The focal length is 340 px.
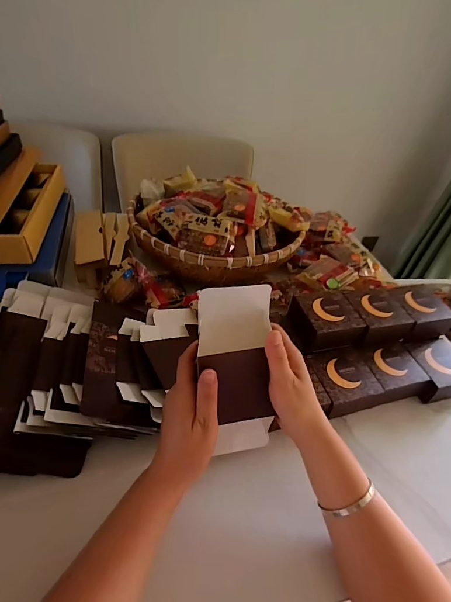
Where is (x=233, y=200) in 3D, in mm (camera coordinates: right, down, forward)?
(16, -184, 617)

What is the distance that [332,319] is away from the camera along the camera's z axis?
0.50m

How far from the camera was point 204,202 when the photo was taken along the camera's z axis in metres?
0.64

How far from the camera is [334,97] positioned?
1.41m

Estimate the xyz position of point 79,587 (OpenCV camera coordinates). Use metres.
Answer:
(-0.117, 0.229, 0.269)

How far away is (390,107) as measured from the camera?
1.40m

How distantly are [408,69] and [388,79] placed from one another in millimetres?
70

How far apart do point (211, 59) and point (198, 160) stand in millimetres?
548

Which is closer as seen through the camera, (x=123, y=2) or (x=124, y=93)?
(x=123, y=2)

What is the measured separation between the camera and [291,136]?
4.834 ft

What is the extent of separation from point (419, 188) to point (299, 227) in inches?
46.23

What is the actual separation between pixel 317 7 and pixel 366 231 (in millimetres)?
916

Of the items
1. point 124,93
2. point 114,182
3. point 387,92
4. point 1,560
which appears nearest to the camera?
point 1,560

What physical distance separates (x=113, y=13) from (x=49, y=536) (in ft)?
4.58

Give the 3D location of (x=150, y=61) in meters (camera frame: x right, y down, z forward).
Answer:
(-0.273, -0.869, 1.222)

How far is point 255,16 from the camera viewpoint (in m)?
1.19

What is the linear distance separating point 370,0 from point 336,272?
3.992 ft

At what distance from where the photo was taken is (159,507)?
1.005ft

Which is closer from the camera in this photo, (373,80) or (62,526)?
(62,526)

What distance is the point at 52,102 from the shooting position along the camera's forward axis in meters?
1.12

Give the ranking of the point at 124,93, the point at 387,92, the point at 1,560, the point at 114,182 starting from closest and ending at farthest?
the point at 1,560 → the point at 114,182 → the point at 124,93 → the point at 387,92

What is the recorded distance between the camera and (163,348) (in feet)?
1.58

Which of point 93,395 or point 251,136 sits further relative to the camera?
point 251,136
